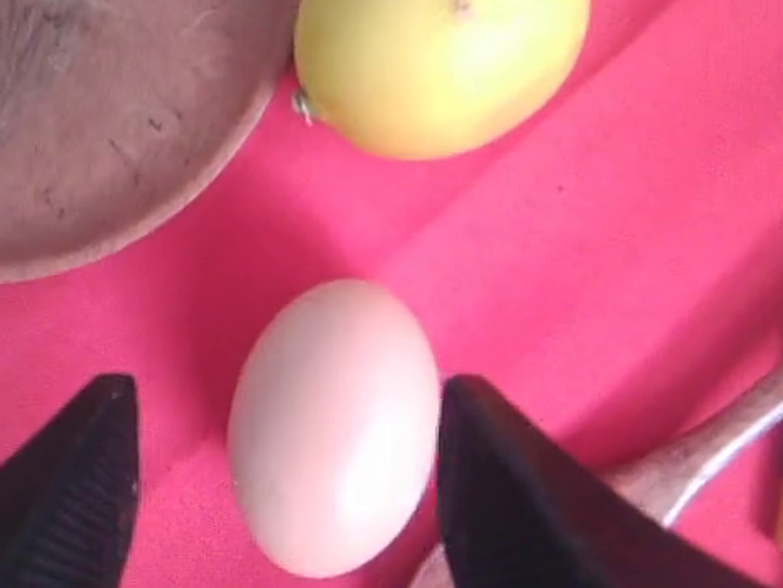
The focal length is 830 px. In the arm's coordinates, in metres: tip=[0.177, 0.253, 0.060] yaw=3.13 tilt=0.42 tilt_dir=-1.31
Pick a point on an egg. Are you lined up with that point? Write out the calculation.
Egg: pixel (333, 423)
Going straight down, the gripper lands at: (312, 393)
Gap right in the picture ≈ 0.004 m
Gap up in the picture ≈ -0.005 m
Picture right, in the arm's axes = (cos(yaw), sin(yaw)) = (cos(3.13), sin(3.13)) = (-1.000, 0.012)
Picture up, in the arm's axes = (-sin(yaw), cos(yaw)) = (-0.012, -1.000)
Move = gap right × picture right + gap up × picture up = 0.004 × (-1.000, 0.012) + (-0.005) × (-0.012, -1.000) = (-0.004, 0.005) m
Goal = tip + move = (0.177, 0.253) + (-0.004, 0.005) = (0.173, 0.258) m
Length of the move = √((-0.004)² + 0.005²) = 0.006 m
Lined up (within 0.02 m)? 0.006 < 0.02, so yes
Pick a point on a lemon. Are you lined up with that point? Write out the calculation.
Lemon: pixel (441, 16)
Going straight down, the gripper lands at: (312, 393)
Gap right in the picture ≈ 0.022 m
Gap up in the picture ≈ 0.070 m
Picture right, in the arm's axes = (cos(yaw), sin(yaw)) = (cos(3.13), sin(3.13)) = (-1.000, 0.012)
Picture up, in the arm's axes = (-sin(yaw), cos(yaw)) = (-0.012, -1.000)
Move = gap right × picture right + gap up × picture up = 0.022 × (-1.000, 0.012) + 0.070 × (-0.012, -1.000) = (-0.023, -0.070) m
Goal = tip + move = (0.177, 0.253) + (-0.023, -0.070) = (0.154, 0.183) m
Length of the move = √((-0.023)² + (-0.070)²) = 0.074 m
Lined up (within 0.02 m)? 0.074 ≥ 0.02, so no
